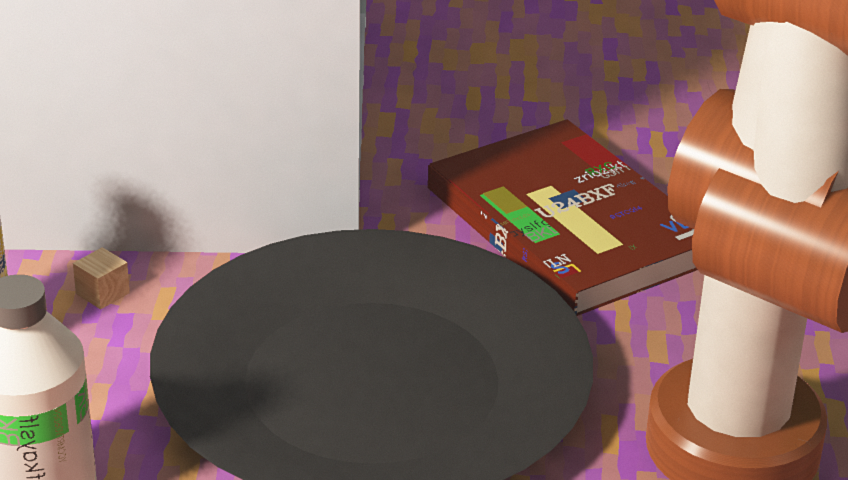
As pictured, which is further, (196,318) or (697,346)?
(196,318)

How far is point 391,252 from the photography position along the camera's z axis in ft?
4.031

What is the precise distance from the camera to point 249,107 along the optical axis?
1190 millimetres

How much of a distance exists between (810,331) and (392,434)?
0.285 m

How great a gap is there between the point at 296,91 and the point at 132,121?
10.6cm

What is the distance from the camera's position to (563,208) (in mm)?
1270

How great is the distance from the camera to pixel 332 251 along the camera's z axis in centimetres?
122.7

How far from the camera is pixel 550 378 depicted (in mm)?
1131

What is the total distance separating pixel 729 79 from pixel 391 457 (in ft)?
1.685

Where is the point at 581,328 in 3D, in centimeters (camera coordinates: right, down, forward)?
(9.6, 5.4, 115.8)

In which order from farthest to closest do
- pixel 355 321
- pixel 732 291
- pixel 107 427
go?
1. pixel 355 321
2. pixel 107 427
3. pixel 732 291

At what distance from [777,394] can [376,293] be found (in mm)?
282

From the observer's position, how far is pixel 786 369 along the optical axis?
103.9 cm

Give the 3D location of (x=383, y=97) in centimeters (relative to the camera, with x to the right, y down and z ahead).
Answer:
(-3.0, -10.7, 142.3)

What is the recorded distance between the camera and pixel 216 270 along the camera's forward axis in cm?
119.8

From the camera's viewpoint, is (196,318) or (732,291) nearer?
(732,291)

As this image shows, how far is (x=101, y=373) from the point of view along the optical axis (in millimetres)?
1147
